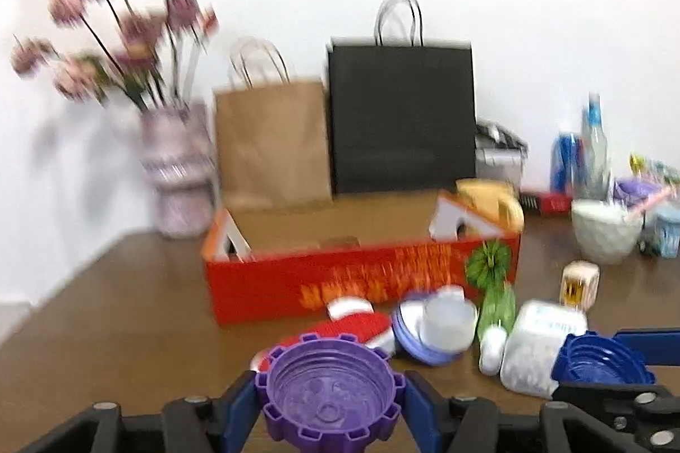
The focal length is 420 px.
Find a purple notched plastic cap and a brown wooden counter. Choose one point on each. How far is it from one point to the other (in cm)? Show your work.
Purple notched plastic cap: at (329, 400), depth ~ 14.5 cm
Brown wooden counter: at (110, 329), depth ~ 40.3 cm
Difference across the image ~ 23.7 cm
Depth difference = 40.3 - 14.5 = 25.8 cm
Total distance = sqrt(difference across the image**2 + depth difference**2) = sqrt(23.7**2 + 25.8**2) = 35.0 cm
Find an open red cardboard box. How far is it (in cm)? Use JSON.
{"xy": [363, 268], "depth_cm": 40.2}
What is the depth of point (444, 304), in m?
0.332
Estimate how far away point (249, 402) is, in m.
0.128
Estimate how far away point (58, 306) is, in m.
0.462
